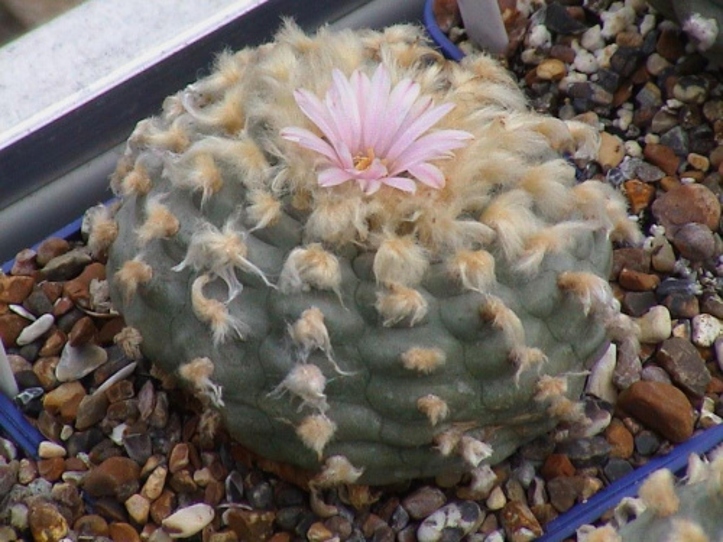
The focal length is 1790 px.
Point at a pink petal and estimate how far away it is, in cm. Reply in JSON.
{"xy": [375, 107], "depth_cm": 28.8}
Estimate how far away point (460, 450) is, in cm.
29.5
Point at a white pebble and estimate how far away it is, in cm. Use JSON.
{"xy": [603, 376], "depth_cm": 32.7}
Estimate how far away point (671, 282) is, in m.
0.345
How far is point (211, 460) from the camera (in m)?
0.322
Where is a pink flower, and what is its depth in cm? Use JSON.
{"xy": [376, 133], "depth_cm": 28.7}
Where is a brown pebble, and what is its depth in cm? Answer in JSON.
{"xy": [658, 408], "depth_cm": 32.1}
